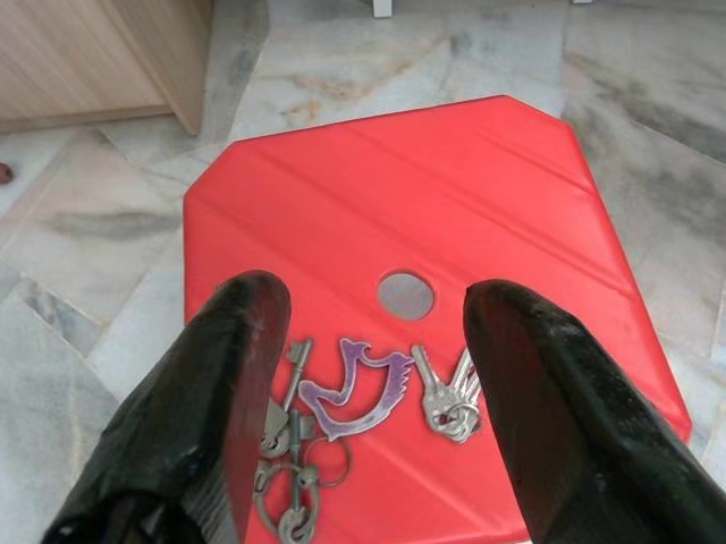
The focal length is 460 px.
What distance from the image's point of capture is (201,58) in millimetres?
871

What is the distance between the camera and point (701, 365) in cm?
64.1

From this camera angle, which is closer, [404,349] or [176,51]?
[404,349]

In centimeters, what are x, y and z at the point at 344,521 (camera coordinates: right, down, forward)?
(-0.9, 12.8, 22.6)

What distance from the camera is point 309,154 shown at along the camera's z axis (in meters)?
0.30

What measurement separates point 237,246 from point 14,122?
2.586 ft

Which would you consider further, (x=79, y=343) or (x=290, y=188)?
(x=79, y=343)

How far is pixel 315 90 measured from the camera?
871 mm

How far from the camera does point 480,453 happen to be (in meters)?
0.23

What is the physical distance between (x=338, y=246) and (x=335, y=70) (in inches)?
28.01

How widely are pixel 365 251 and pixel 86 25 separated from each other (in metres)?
0.59

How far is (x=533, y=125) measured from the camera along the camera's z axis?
0.30 m

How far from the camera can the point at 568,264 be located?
259mm

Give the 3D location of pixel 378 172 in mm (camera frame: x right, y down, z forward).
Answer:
(11, -59, 293)

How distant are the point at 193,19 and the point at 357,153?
72.7cm

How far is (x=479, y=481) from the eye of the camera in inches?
8.83

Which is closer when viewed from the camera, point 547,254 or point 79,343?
point 547,254
